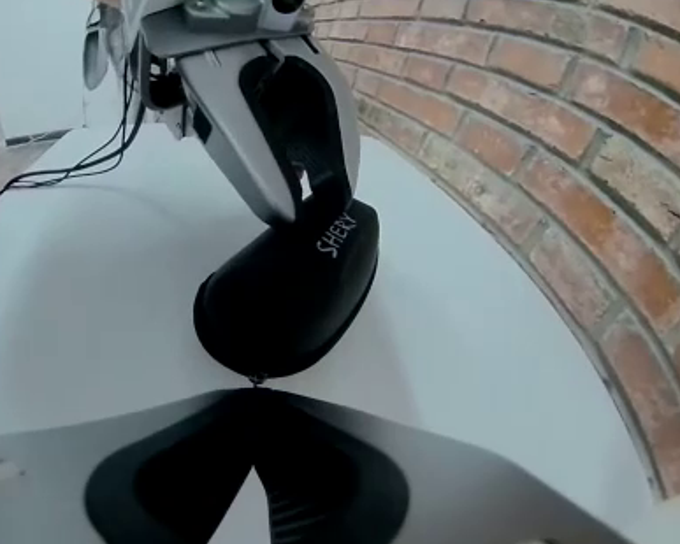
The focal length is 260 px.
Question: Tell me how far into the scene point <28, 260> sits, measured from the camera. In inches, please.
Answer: Close to 4.6 inches.

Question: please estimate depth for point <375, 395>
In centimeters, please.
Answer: Somewhere near 15.3 centimeters.

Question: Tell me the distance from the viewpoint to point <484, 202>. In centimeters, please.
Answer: It's about 36.7 centimeters away.

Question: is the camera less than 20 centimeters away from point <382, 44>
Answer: no

